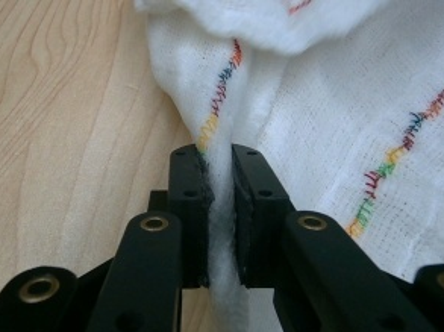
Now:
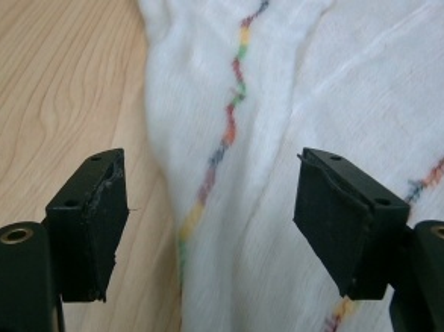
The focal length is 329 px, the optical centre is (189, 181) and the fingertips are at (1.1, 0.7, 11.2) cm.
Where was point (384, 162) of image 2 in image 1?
[385, 96]
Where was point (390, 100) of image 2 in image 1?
[390, 37]
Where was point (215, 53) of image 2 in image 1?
out of view
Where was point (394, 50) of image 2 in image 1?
out of view
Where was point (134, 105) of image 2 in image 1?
[131, 43]
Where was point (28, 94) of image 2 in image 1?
[17, 32]
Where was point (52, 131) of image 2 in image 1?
[44, 68]
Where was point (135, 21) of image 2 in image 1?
out of view
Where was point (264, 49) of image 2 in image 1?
out of view
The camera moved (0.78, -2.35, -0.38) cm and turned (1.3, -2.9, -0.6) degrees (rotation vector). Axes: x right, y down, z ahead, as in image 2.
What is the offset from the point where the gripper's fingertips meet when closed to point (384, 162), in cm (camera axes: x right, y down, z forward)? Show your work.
Same point in image 1: (385, 96)
Lens distortion: small
With the camera's turn undone = (385, 96) rotated by (-1.3, 2.9, 0.6) degrees = (408, 104)
Disparity in y = 104 - 162 = -58 px
Pixels from centre = 104 - 181 = -77 px
Depth = (focal length × move down - pixels from centre × move ahead) / disparity = (329 × (-2.35) - (-77) × (-0.38)) / (-58) = (-773.15 - 29.26) / (-58) = -802.41 / (-58) = 13.8 cm
Right of the camera = (x - centre x) × depth / focal length = (384 - 189) × 13.8 / 329 = 8.2 cm
Down from the camera = (y - centre y) × depth / focal length = (162 - 181) × 13.8 / 329 = -0.8 cm
From the fingertips = (right, down, depth) - fingertips = (8.2, -0.8, 13.8) - (1.1, 0.7, 11.2) = (7.1, -1.5, 2.6) cm
Would the fingertips close on that exact spot? no
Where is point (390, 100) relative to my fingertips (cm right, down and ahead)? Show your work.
Same point in image 1: (390, 37)
Lens distortion: small
With the camera's turn undone = (390, 37) rotated by (-1.3, 2.9, 0.6) degrees = (413, 43)
Disparity in y = 43 - 100 = -57 px
Pixels from centre = 43 - 181 = -138 px
Depth = (focal length × move down - pixels from centre × move ahead) / disparity = (329 × (-2.35) - (-138) × (-0.38)) / (-57) = (-773.15 - 52.44) / (-57) = -825.59 / (-57) = 14.5 cm
Right of the camera = (x - centre x) × depth / focal length = (390 - 189) × 14.5 / 329 = 8.9 cm
Down from the camera = (y - centre y) × depth / focal length = (100 - 181) × 14.5 / 329 = -3.6 cm
From the fingertips = (right, down, depth) - fingertips = (8.9, -3.6, 14.5) - (1.1, 0.7, 11.2) = (7.8, -4.3, 3.3) cm
Would the fingertips close on that exact spot? no
